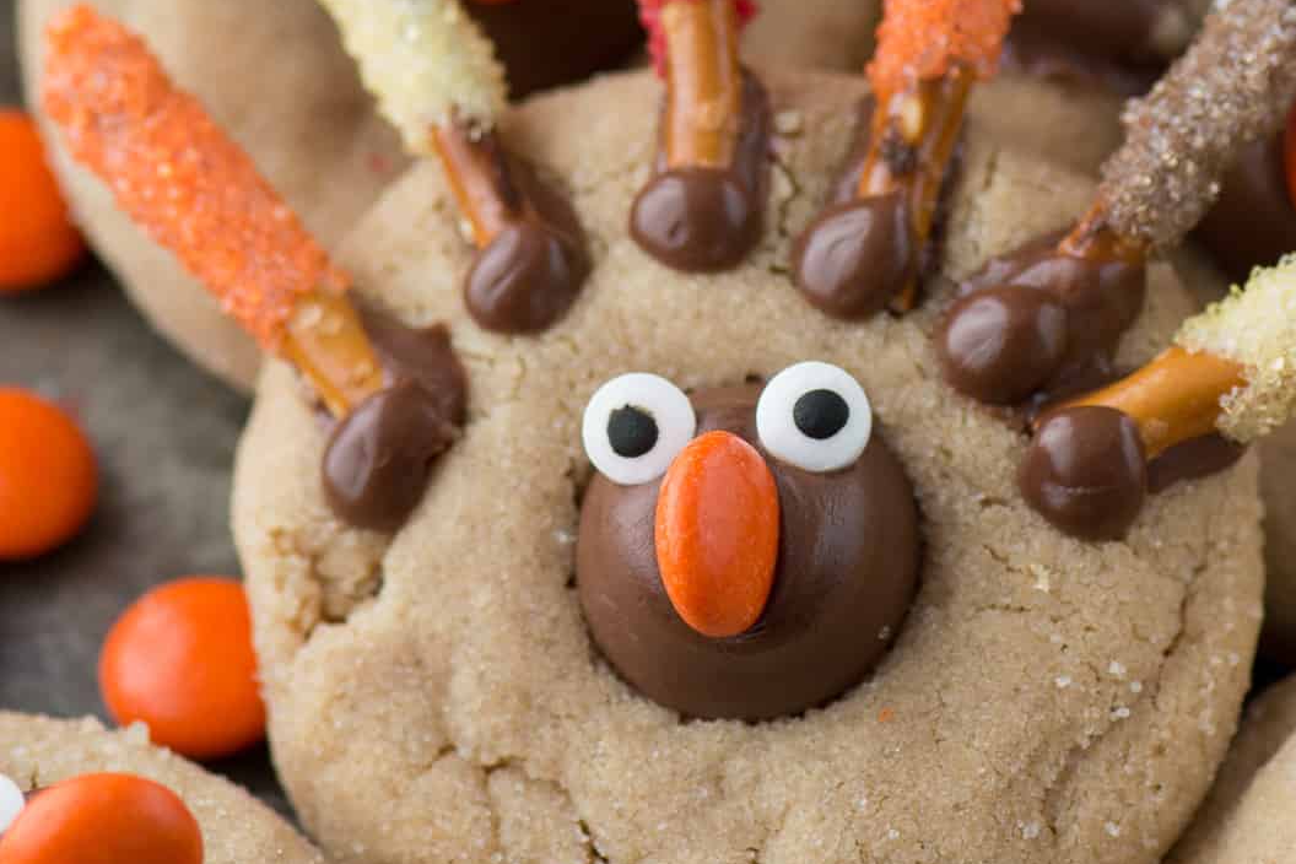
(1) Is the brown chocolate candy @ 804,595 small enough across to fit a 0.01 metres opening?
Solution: No
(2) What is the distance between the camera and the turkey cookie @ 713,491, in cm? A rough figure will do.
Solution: The turkey cookie @ 713,491 sits about 23 centimetres away.
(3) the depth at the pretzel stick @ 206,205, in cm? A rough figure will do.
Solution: Roughly 25 centimetres from the viewpoint.
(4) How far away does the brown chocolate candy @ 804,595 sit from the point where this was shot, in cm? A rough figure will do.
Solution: 24 centimetres.
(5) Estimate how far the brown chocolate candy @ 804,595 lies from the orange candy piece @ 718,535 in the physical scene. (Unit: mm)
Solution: I get 9 millimetres.
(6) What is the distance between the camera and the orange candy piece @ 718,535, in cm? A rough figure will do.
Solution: Close to 23 centimetres.
